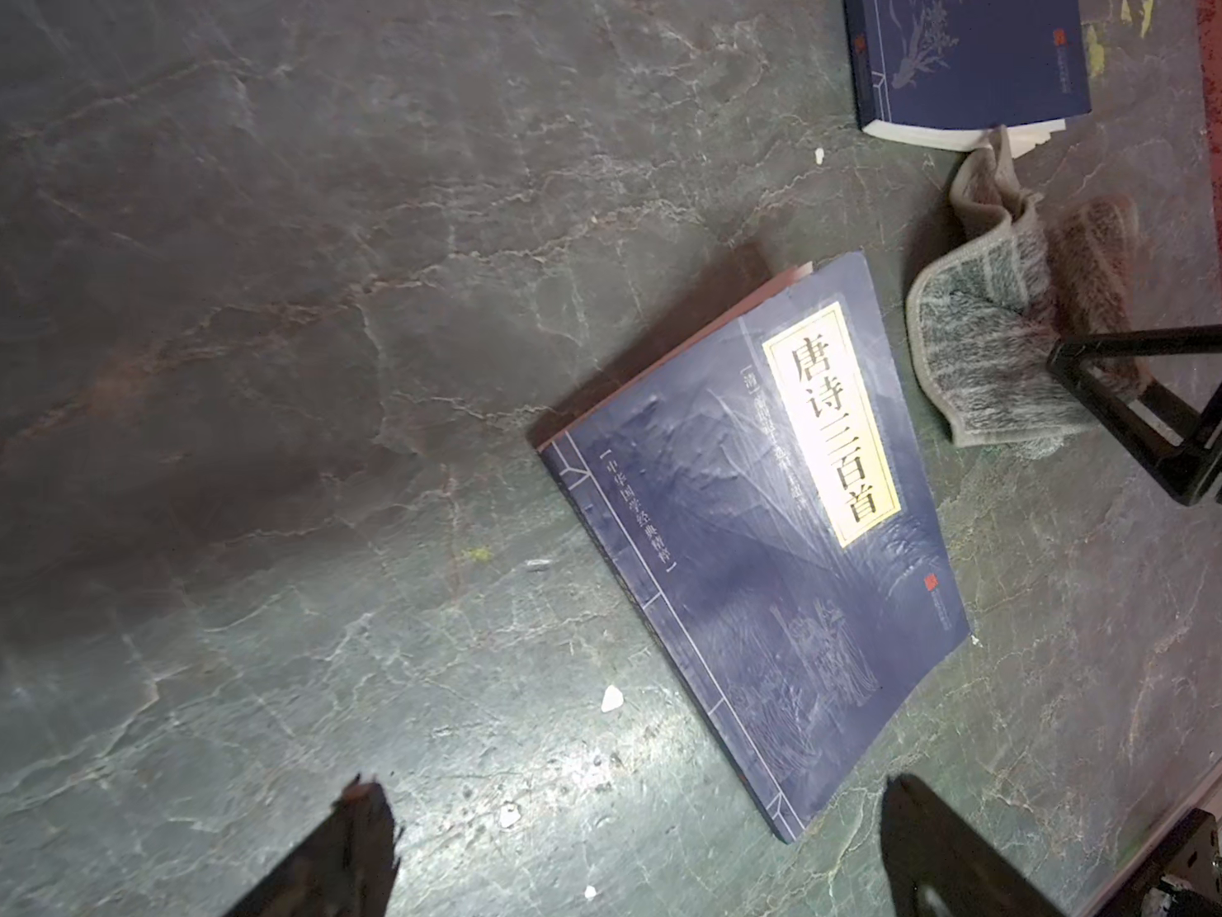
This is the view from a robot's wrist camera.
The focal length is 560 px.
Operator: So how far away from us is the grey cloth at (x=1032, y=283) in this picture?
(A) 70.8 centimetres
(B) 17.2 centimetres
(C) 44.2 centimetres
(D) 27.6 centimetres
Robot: (D) 27.6 centimetres
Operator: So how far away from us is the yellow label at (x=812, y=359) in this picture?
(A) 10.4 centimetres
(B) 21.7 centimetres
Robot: (B) 21.7 centimetres
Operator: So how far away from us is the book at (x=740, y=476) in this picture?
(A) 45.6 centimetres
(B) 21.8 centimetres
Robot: (B) 21.8 centimetres
